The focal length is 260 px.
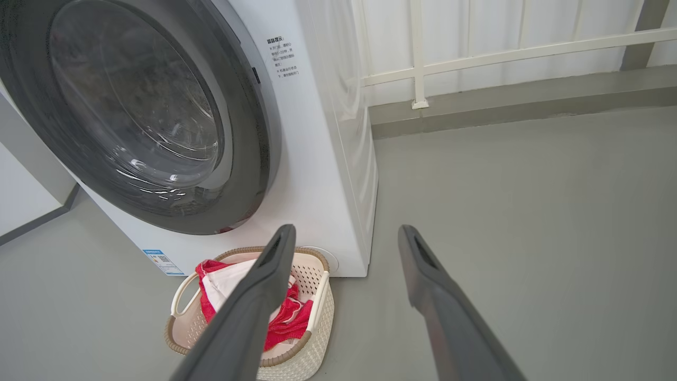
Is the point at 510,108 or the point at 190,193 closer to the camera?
the point at 190,193

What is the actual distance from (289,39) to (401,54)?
3.433 ft

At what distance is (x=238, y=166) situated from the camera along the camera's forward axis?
0.41 m

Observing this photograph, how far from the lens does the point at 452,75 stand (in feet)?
4.07

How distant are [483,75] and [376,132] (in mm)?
574

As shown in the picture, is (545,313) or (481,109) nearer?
(545,313)

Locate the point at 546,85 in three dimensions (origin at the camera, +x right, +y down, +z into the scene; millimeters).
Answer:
(921, -548, 1123)

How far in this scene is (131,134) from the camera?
508 millimetres

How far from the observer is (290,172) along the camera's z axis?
17.72 inches

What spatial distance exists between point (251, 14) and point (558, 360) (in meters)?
0.68

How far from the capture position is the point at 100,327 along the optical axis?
2.350 feet

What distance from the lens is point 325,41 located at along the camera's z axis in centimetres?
39.4

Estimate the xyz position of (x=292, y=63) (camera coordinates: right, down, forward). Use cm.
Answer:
(-5.9, -19.0, 33.9)

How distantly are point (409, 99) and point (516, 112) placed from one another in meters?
0.47

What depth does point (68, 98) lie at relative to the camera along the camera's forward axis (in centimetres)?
44.5

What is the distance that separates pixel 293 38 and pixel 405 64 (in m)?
1.05

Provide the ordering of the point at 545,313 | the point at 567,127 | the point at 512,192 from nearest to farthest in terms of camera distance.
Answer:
the point at 545,313 < the point at 512,192 < the point at 567,127

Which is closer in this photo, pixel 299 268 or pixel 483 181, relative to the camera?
pixel 299 268

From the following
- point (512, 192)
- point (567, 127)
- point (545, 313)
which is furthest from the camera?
point (567, 127)

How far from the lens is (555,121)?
3.369ft

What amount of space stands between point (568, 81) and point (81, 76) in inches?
64.59

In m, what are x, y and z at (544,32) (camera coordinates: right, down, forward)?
(0.832, -0.711, 1.009)

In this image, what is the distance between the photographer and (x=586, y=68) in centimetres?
110.3
